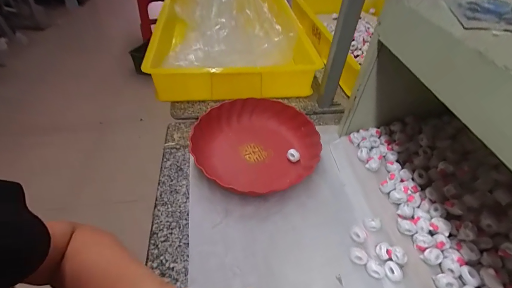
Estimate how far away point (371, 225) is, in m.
0.40
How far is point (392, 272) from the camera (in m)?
0.36
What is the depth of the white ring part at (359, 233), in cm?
39.6
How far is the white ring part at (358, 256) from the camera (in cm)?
37.7
